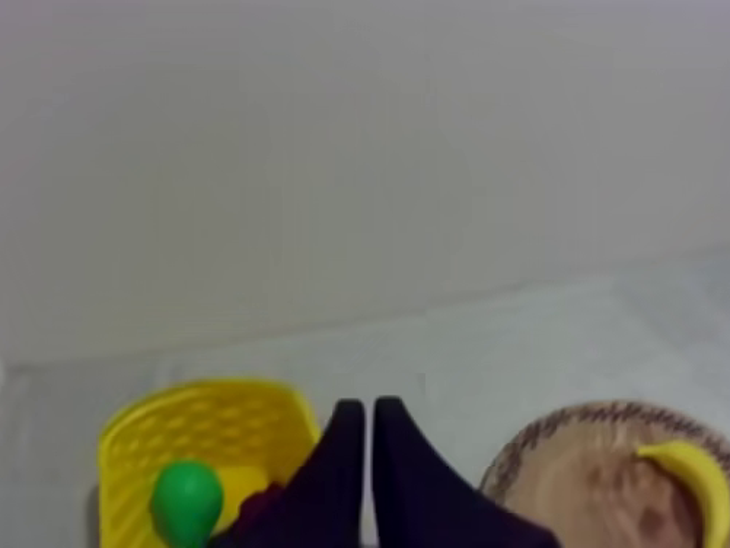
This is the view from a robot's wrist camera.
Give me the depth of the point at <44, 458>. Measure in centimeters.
56.3

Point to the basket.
<203, 394>

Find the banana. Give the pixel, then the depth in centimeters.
<697, 480>, 44.1 centimetres

